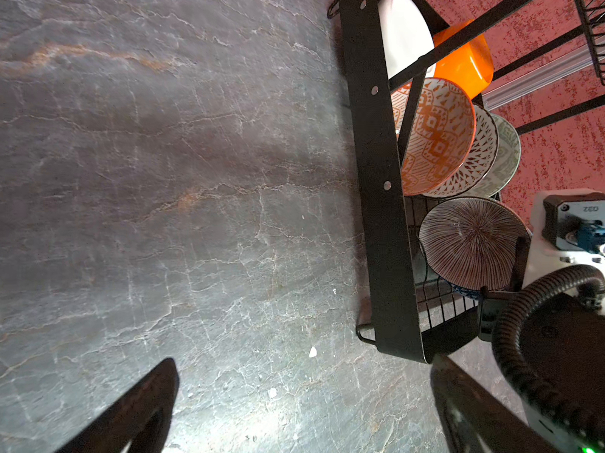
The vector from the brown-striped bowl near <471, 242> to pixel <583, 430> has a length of 26.1 centimeters.
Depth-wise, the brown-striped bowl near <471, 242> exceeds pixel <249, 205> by 10.7 centimeters.
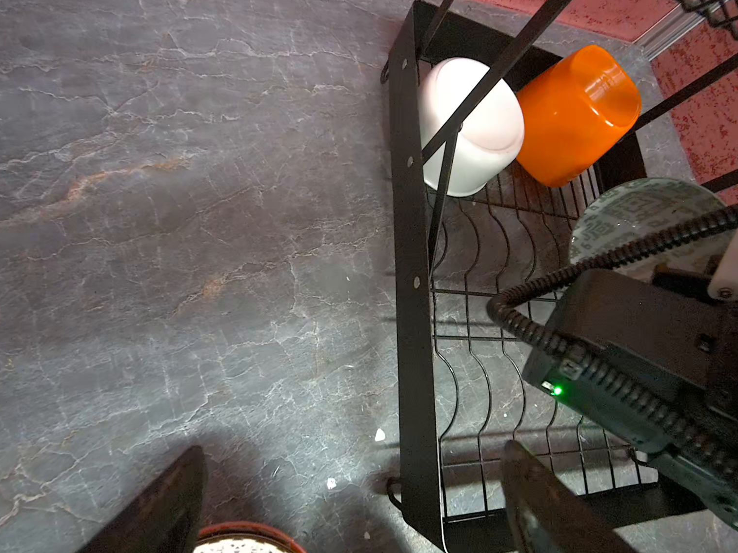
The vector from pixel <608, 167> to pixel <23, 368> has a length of 56.6 centimeters.
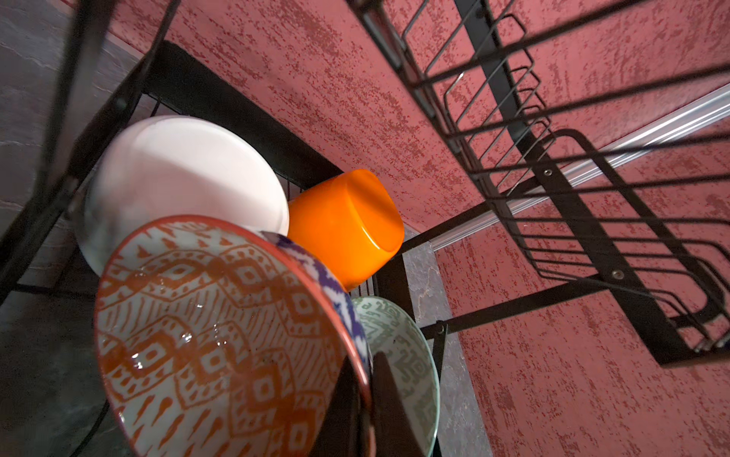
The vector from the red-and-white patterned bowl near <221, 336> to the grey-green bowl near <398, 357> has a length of 13.6 centimeters.
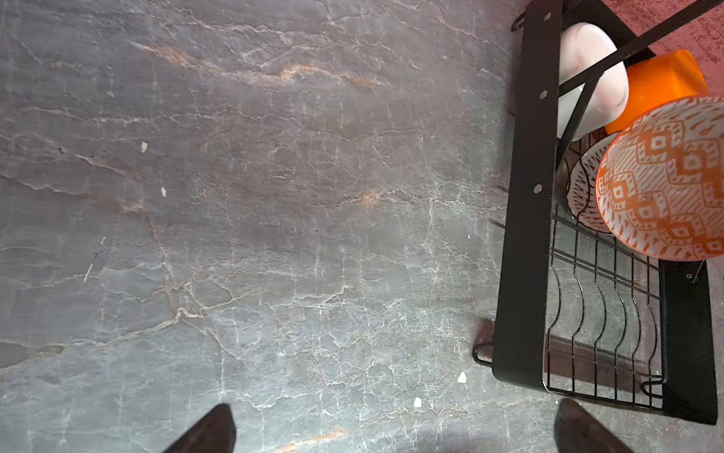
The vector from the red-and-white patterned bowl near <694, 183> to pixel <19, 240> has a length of 47.0 centimeters.
